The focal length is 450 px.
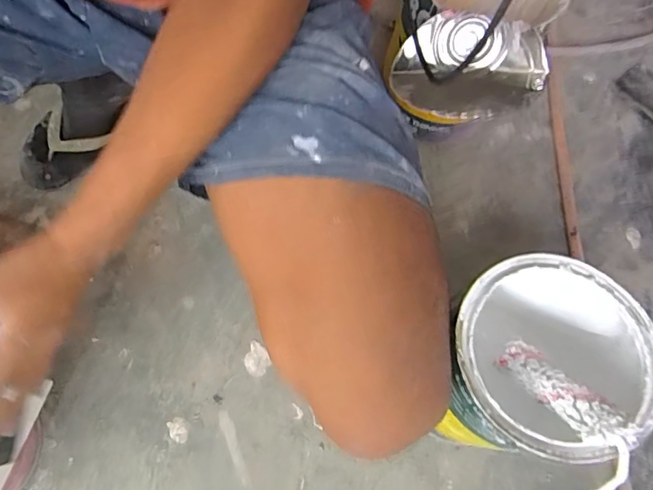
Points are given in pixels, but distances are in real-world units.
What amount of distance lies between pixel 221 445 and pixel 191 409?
5.5 centimetres

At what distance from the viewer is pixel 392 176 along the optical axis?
338 mm

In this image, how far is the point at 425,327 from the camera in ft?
1.081

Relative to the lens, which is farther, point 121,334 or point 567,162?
point 567,162

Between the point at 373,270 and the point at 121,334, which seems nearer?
the point at 373,270

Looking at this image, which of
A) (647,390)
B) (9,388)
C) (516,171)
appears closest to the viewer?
(9,388)

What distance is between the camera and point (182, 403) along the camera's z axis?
510 mm

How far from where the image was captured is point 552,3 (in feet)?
1.830

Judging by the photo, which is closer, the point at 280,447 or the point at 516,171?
the point at 280,447

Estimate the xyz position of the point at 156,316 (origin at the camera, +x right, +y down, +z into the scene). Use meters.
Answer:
(-0.217, 0.092, 0.538)

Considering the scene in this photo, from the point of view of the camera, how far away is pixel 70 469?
0.469 m

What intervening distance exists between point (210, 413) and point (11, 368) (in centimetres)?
24.8

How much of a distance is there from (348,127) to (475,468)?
1.395ft

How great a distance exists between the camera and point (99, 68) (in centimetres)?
43.0

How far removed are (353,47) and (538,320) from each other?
34.7 cm

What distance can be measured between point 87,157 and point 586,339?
2.038 feet

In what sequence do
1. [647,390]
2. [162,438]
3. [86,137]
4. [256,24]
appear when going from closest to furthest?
1. [256,24]
2. [647,390]
3. [162,438]
4. [86,137]

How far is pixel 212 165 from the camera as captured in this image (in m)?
0.363

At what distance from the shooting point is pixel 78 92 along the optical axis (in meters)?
0.529

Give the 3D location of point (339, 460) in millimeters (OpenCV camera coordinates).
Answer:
(13, 253, 512)

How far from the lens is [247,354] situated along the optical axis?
21.24 inches

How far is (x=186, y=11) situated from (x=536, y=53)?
0.355 metres

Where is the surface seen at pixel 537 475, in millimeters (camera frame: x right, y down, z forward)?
(240, 268, 533)
